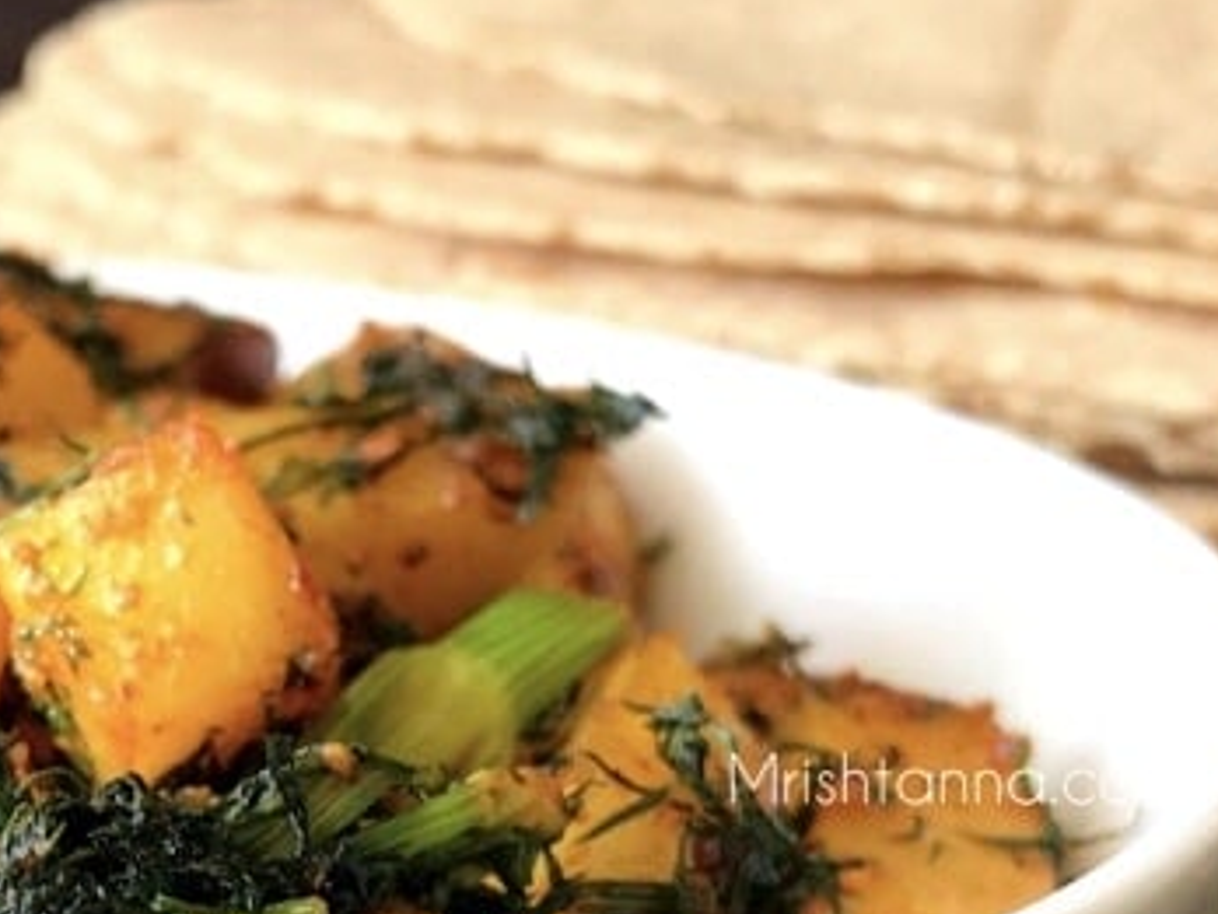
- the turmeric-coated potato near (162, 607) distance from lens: 12.6 inches
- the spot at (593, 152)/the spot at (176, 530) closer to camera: the spot at (176, 530)
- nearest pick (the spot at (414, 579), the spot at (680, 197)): the spot at (414, 579)
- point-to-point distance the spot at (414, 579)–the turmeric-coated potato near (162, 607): 1.9 inches
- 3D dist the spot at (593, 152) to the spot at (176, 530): 6.2 inches
